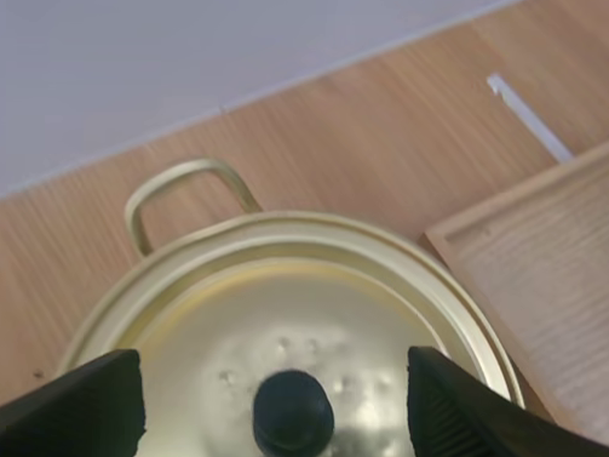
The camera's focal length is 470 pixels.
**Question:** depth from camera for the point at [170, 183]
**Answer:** 29.7 centimetres, roughly.

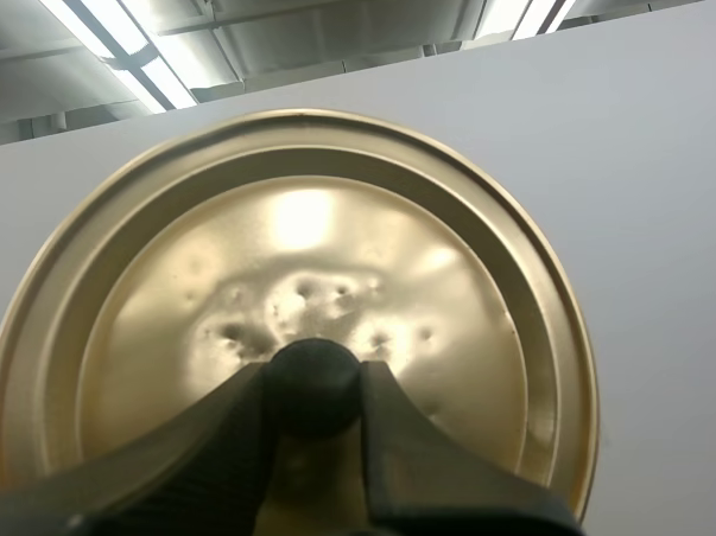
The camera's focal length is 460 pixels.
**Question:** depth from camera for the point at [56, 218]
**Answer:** 44.5 centimetres, roughly.

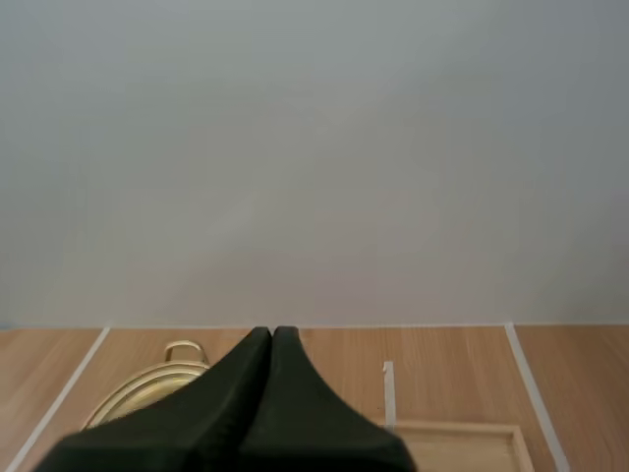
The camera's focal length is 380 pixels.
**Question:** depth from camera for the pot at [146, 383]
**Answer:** 43.2 centimetres, roughly.

